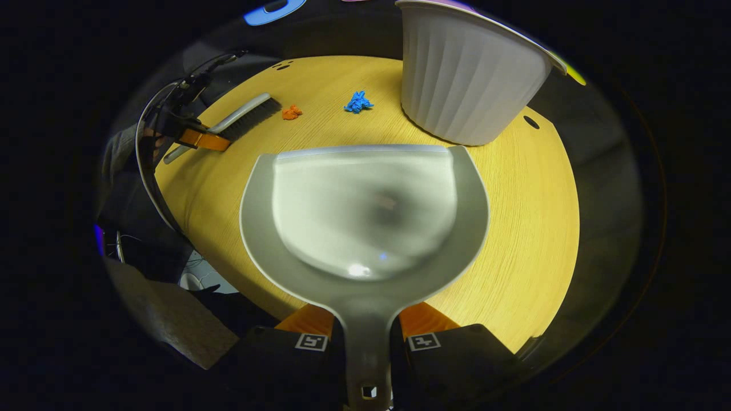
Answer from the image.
Question: Quick one: depth of point x=363, y=247? Tell me briefly.
Answer: Along the camera's viewing axis, point x=363, y=247 is 15.4 cm out.

Question: Can you tell me whether point x=268, y=335 or point x=252, y=142 is closer to the camera? Tell me briefly.
Answer: Point x=268, y=335 and point x=252, y=142 differ in depth, and the closer of them is point x=268, y=335.

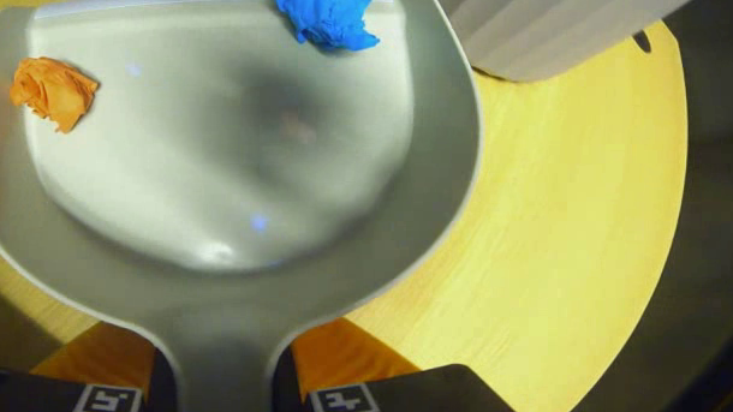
Question: Quick one: depth of point x=442, y=262? Tell me briefly.
Answer: Along the camera's viewing axis, point x=442, y=262 is 21.4 cm out.

Question: Can you tell me whether point x=419, y=130 or point x=87, y=352 is closer to the camera? Tell me briefly.
Answer: Point x=419, y=130 and point x=87, y=352 differ in depth, and the closer of them is point x=87, y=352.

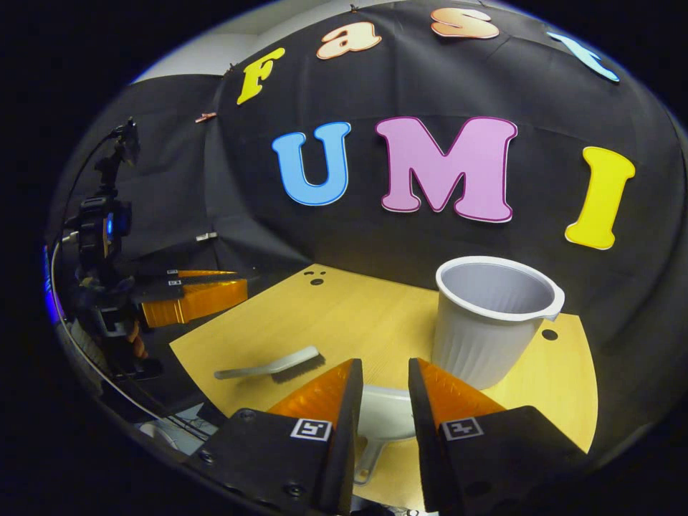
Question: Quick one: depth of point x=281, y=378? Tell me briefly.
Answer: Along the camera's viewing axis, point x=281, y=378 is 44.0 cm out.

Question: Can you tell me whether point x=390, y=169 or point x=307, y=294 is closer to the camera? Tell me briefly.
Answer: Point x=390, y=169 and point x=307, y=294 differ in depth, and the closer of them is point x=390, y=169.

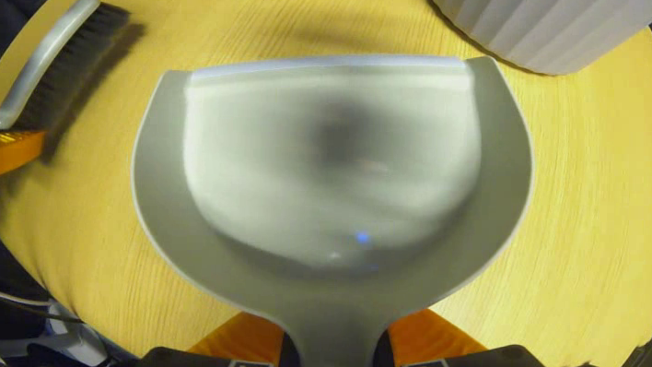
Question: Quick one: depth of point x=105, y=95? Tell me briefly.
Answer: Along the camera's viewing axis, point x=105, y=95 is 18.0 cm out.

Question: Can you tell me whether point x=443, y=258 or point x=192, y=309 is closer to the camera? Tell me briefly.
Answer: Point x=443, y=258 and point x=192, y=309 differ in depth, and the closer of them is point x=443, y=258.

